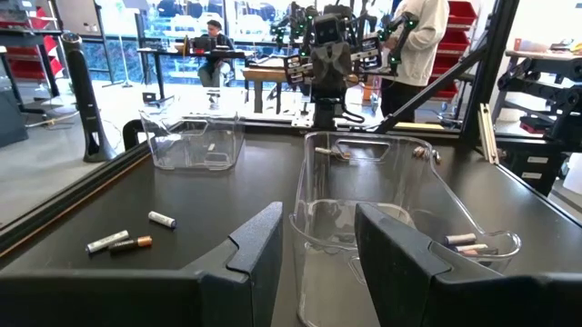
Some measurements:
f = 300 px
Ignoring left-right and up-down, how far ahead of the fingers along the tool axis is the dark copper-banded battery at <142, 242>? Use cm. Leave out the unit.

18.8

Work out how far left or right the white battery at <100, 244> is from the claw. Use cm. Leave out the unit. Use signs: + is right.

-22.9

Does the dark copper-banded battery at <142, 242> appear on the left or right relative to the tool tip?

left

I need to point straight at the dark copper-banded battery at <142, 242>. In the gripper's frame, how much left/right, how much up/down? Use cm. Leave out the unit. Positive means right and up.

(-18.5, -14.1)

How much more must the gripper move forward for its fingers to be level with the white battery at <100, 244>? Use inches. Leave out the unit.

7.1

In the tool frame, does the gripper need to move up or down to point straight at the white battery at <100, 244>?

down

